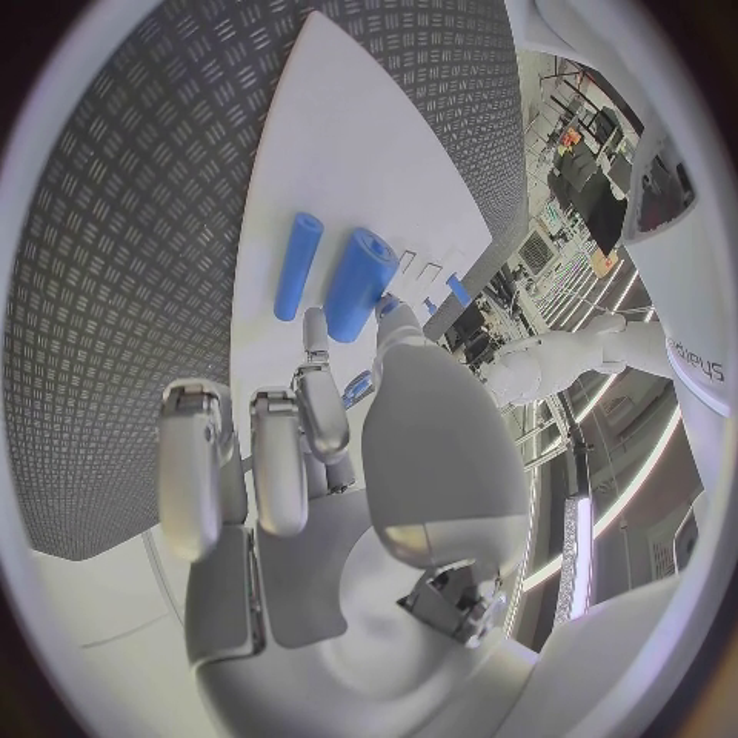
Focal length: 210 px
Q1. What's the length of the vector from the thick blue cylinder at pixel 357,283 to the thinner blue rod at pixel 295,266?
A: 38 mm B: 10 mm C: 74 mm D: 20 mm
A1. A

Q2. Need depth of the thinner blue rod at pixel 295,266 from the camera.
A: 93 mm B: 56 mm
A2. A

Q3. Next: point 402,145 or point 228,377, which is closer to the camera?
A: point 402,145 B: point 228,377
A3. A

Q4. Measure how far point 223,292 and point 211,265 are from each other.
A: 53 mm B: 92 mm C: 17 mm D: 30 mm
A4. C

Q5. i need the depth for point 177,320
A: 162 mm B: 83 mm
A5. B

Q6. Camera distance of the thick blue cylinder at pixel 357,283?
A: 178 mm B: 117 mm
A6. B

Q7. Estimate the camera's range to point 211,265.
A: 25 mm B: 45 mm C: 141 mm D: 79 mm
A7. D

Q8. What's the camera's distance to point 382,160?
A: 90 mm B: 159 mm
A8. A

